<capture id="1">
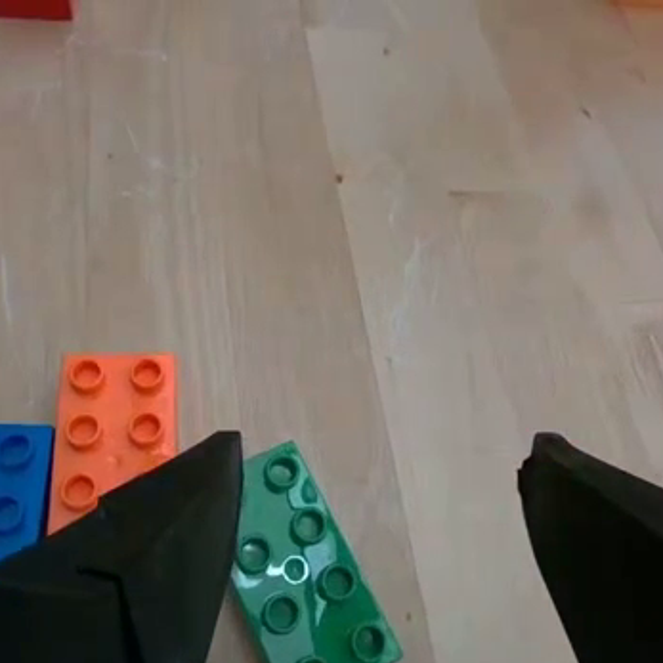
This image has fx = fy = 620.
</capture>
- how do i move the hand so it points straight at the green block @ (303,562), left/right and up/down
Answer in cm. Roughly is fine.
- 2 centimetres to the left, 5 centimetres down.
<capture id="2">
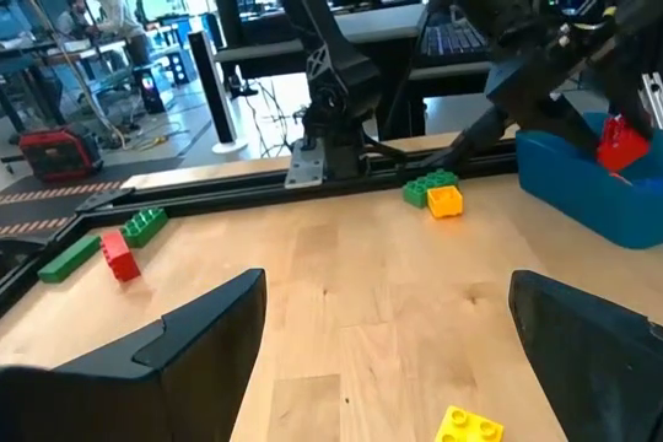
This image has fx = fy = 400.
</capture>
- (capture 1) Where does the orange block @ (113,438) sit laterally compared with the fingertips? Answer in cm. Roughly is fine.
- 7 centimetres to the left.
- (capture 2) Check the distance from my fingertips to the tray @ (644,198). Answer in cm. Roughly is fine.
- About 33 centimetres.
